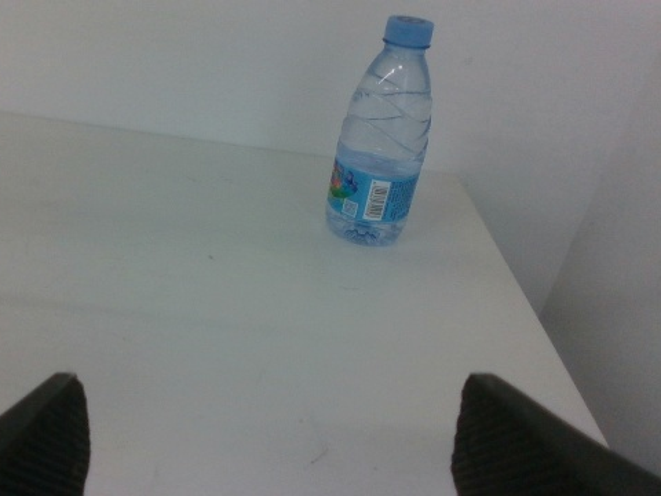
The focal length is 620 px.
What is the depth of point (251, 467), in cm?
29.5
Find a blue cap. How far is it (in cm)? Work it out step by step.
Position in the image: (406, 29)
Opposite edges: (385, 27), (431, 36)
Apparent size = sqrt((431 - 385)^2 + (36 - 27)^2) = 47 px
True size ≈ 3.1 cm
Distance from the camera = focal length * true size / apparent size = 620 * 3.1 / 47 = 40.9 cm
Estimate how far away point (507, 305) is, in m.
0.444
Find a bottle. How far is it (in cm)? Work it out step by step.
Position in the image: (383, 138)
Opposite edges: (345, 120), (427, 140)
Apparent size = sqrt((427 - 345)^2 + (140 - 120)^2) = 84 px
True size ≈ 6.2 cm
Distance from the camera = focal length * true size / apparent size = 620 * 6.2 / 84 = 45.8 cm
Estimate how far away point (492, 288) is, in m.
0.461
